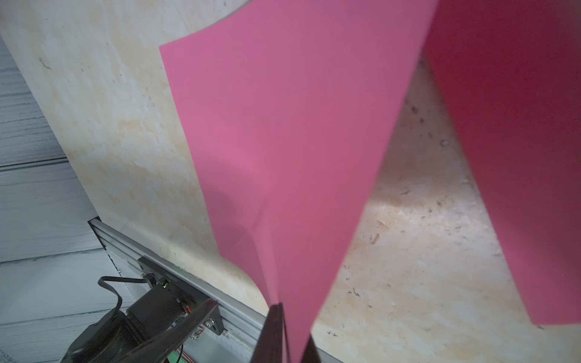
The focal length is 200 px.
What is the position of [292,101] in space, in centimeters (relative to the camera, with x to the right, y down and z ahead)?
(0.4, -4.5, 10.9)

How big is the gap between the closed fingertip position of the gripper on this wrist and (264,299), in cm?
15.4

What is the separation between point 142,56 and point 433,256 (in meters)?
0.24

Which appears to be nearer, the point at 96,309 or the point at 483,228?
the point at 483,228

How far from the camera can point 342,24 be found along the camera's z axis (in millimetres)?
85

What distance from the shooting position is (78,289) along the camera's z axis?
493 mm

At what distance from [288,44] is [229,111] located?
56 mm

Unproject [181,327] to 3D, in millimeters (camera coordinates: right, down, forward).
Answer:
(-69, 84, 134)

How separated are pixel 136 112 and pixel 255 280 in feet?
0.66

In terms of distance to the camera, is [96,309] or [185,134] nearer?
[185,134]

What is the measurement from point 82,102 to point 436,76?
36.1cm

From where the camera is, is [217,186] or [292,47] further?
[217,186]

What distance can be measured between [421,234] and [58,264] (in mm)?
685

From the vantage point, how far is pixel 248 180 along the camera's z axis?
15.4cm

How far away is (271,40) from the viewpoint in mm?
102

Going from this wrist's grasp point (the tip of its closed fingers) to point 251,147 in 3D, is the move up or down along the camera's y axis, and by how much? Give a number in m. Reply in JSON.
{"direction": "up", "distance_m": 0.078}

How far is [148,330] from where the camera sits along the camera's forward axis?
0.944 feet

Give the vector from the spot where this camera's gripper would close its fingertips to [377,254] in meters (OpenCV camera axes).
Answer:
(0.058, -0.013, 0.036)

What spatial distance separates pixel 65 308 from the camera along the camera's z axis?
1.615 feet

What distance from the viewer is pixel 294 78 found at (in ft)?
0.34

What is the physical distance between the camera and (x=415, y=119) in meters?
0.09

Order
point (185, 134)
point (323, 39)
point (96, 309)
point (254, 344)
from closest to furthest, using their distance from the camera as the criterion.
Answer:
point (254, 344), point (323, 39), point (185, 134), point (96, 309)

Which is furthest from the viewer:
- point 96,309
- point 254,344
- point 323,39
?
point 96,309

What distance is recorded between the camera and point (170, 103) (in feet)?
0.56

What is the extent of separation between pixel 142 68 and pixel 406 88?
199 mm

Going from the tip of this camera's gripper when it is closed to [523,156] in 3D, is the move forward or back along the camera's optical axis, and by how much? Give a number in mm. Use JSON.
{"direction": "back", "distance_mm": 18}

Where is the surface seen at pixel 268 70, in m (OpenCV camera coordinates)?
(-0.009, -0.060, 0.109)
